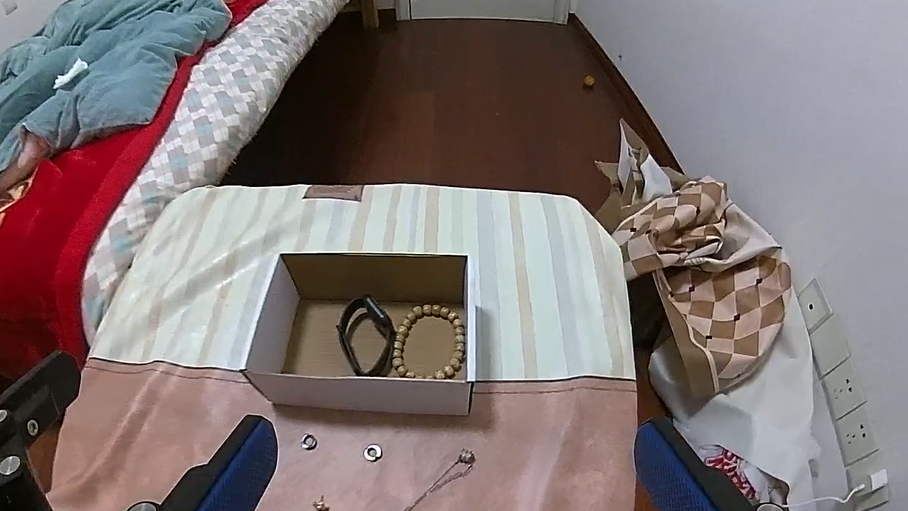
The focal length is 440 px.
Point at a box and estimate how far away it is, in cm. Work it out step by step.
Pixel: (309, 314)
Edges: (359, 410), (364, 254)
Size in the image = √((364 - 359)² + (410 - 254)²) = 156 px
Real size ≈ 13.6 cm
Distance = focal length · real size / size in the image = 440 · 13.6 / 156 = 38.4 cm
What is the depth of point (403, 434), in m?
0.357
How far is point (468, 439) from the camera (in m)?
0.355
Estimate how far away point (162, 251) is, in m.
0.470
